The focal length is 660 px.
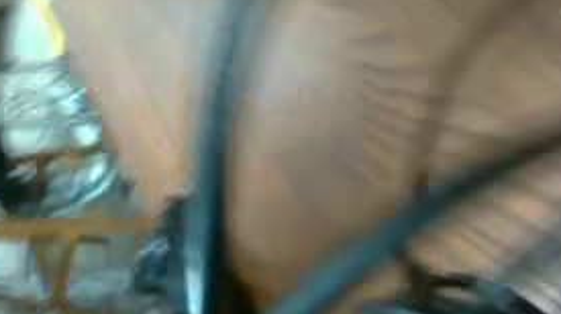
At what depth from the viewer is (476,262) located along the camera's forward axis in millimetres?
314

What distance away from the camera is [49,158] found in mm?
2177

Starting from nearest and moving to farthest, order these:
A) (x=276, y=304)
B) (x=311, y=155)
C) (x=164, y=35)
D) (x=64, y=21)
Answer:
(x=311, y=155), (x=276, y=304), (x=164, y=35), (x=64, y=21)

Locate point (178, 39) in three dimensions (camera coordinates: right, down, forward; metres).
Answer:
(-0.083, -0.094, 0.523)

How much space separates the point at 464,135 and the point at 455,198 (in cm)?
3.0

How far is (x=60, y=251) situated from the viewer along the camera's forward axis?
217.9 centimetres

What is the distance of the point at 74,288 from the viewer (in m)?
2.232

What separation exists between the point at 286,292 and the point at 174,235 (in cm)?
10.7

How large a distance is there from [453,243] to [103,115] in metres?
0.415

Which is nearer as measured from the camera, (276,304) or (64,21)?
(276,304)

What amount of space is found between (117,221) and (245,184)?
184.8cm

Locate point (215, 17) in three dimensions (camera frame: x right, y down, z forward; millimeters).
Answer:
(-49, -103, 483)

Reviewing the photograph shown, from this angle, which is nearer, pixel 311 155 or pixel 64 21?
pixel 311 155

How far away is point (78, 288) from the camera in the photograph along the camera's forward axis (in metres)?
2.240

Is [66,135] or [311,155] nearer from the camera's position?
[311,155]

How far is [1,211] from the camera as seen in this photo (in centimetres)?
190.0

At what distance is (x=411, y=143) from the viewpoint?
0.343m

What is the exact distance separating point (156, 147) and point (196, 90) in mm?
80

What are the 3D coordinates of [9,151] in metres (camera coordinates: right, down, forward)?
(-0.836, -0.016, 1.976)

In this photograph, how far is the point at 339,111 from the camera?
382 millimetres

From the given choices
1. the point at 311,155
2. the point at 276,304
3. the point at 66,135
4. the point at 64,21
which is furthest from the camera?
the point at 66,135

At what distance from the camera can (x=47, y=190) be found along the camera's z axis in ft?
6.841

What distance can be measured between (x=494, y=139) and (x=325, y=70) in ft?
0.388
